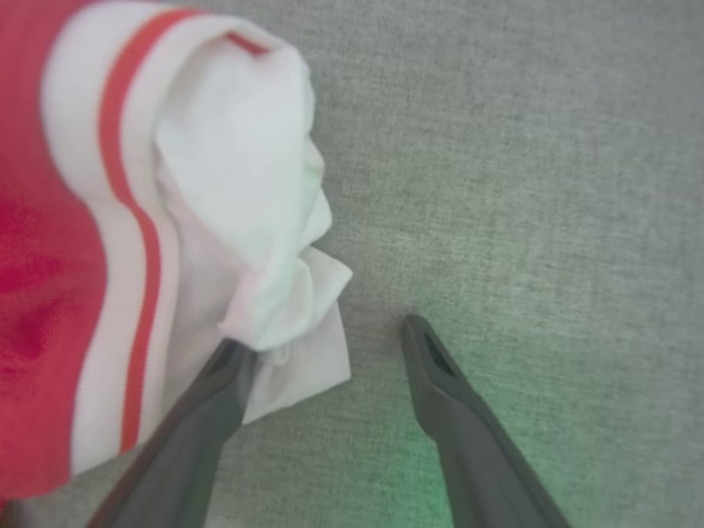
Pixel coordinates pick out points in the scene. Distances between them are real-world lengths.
How far from point x=460, y=200 is point x=620, y=469? Tell me briefly.
Answer:
Approximately 85 millimeters.
what is distance of point x=460, y=200 to the camera
Answer in a sentence.
Answer:
It's about 105 millimeters away.
In this picture, how far from the camera is point x=510, y=100? Tell me briefly.
Answer:
Roughly 110 millimeters from the viewpoint.
What's the camera depth reading for point x=534, y=315? Tell me briefly.
Answer:
103 millimeters, roughly.
